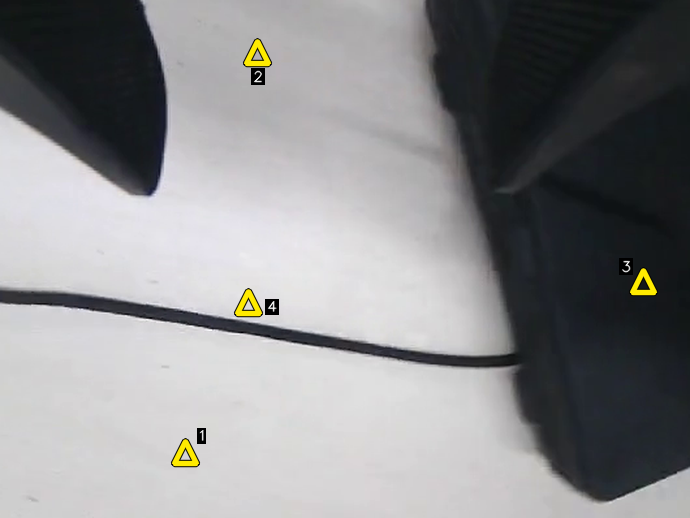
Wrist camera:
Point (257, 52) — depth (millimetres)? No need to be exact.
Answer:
314
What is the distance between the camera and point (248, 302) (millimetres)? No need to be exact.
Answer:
327
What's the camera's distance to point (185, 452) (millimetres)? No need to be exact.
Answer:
330
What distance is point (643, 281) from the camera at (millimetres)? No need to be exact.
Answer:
299
